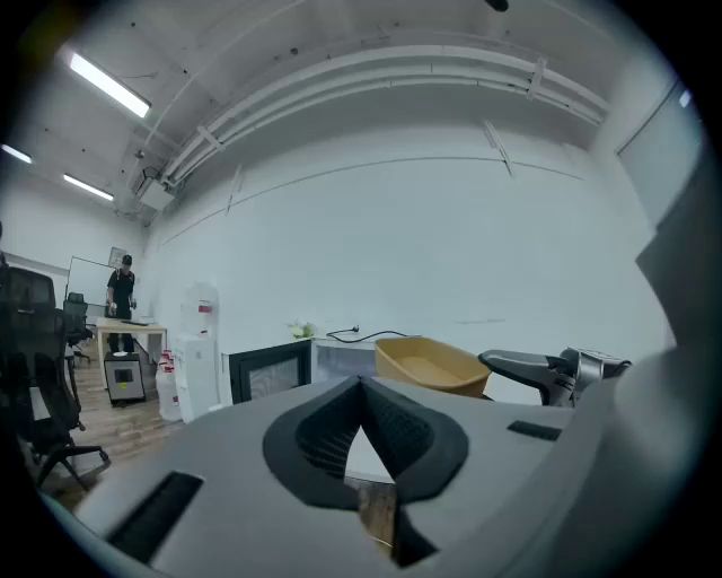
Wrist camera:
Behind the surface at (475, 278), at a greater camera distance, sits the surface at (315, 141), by 0.55 m.
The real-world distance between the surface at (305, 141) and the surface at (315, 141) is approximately 0.15 m.
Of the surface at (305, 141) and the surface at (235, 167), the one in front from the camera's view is the surface at (305, 141).
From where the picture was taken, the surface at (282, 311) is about 1.17 m away.
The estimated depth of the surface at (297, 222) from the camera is 1.27 m.
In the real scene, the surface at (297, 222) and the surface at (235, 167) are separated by 1.84 m, point to point.
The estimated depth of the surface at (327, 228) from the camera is 1.18 m.
